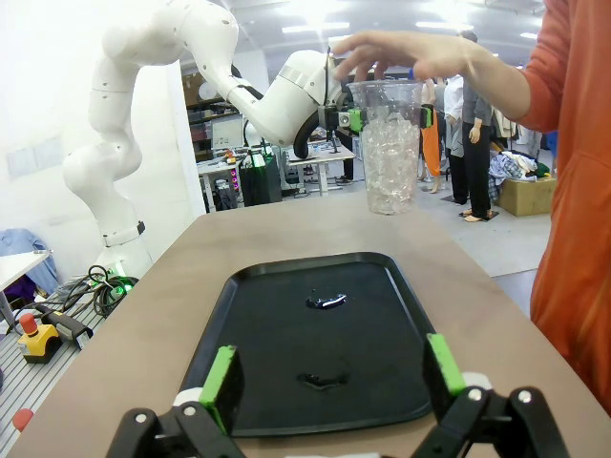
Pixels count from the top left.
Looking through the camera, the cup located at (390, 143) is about 35 centimetres away.
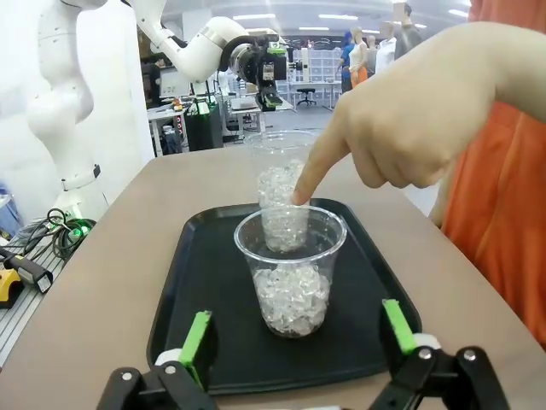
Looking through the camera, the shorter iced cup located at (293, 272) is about 22 centimetres away.
